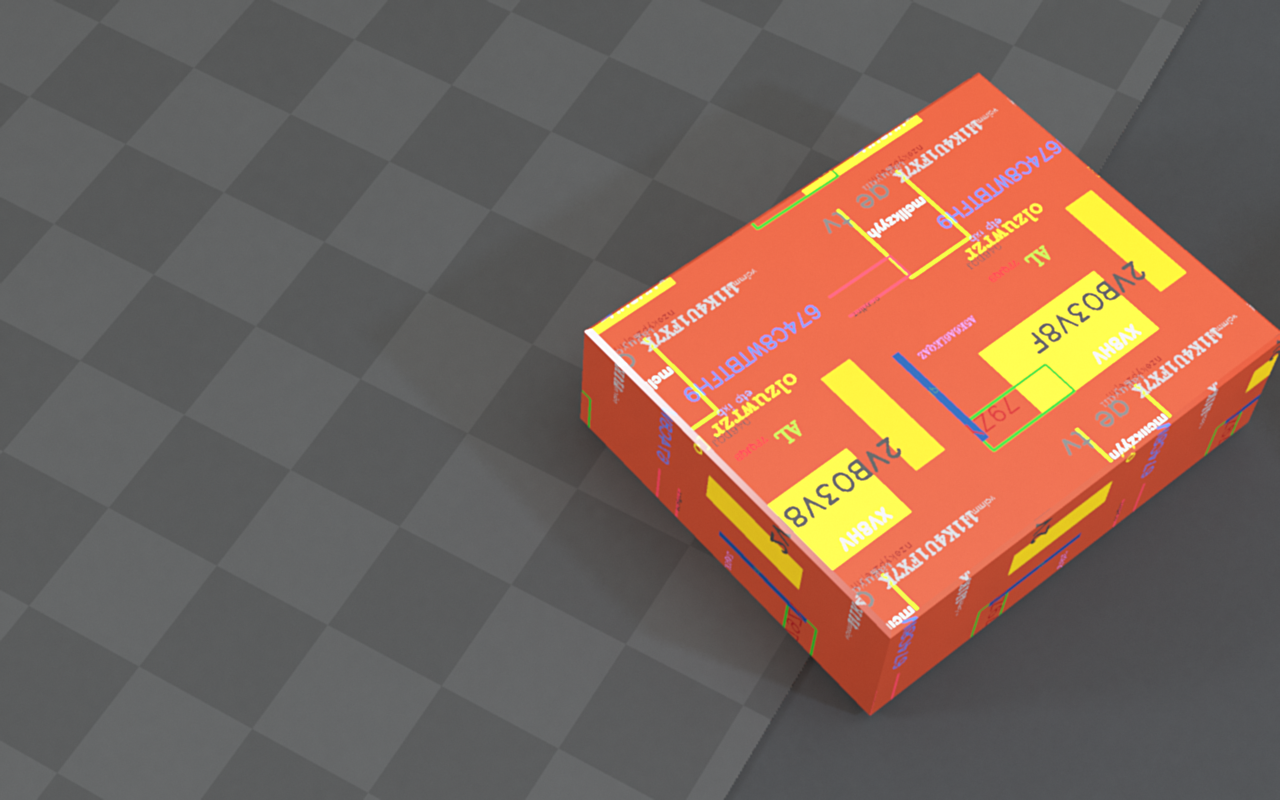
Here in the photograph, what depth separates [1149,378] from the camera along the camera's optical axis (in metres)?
0.408

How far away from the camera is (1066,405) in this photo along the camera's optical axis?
1.325 feet

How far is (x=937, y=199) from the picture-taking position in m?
0.426

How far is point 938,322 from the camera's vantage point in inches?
16.21

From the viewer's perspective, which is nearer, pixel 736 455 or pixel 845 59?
pixel 736 455

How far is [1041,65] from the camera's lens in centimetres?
48.0

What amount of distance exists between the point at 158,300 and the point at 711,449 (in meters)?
0.108

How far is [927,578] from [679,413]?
0.155 ft

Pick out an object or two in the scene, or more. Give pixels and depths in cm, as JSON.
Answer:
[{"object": "box", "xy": [923, 385], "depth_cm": 40.5}]

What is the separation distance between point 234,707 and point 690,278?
0.100m

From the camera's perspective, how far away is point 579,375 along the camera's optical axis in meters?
0.436

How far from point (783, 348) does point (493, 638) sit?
6.6 cm

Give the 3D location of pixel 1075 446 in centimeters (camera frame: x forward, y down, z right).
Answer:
(40.0, 0.7, 6.9)

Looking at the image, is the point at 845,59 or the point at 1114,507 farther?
the point at 845,59

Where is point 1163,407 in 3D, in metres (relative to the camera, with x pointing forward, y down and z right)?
(0.405, 0.001, 0.083)

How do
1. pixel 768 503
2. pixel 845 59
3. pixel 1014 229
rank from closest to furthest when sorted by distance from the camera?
pixel 768 503, pixel 1014 229, pixel 845 59

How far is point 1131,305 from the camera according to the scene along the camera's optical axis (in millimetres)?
416

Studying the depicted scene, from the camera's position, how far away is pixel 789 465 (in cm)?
39.5
